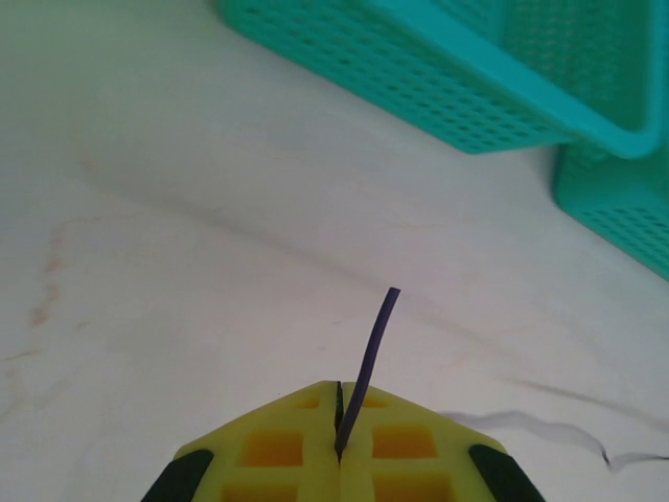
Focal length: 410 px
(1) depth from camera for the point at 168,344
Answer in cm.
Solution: 19.6 cm.
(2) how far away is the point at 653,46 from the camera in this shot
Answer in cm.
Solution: 22.3 cm.
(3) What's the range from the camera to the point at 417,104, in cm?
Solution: 24.0 cm.
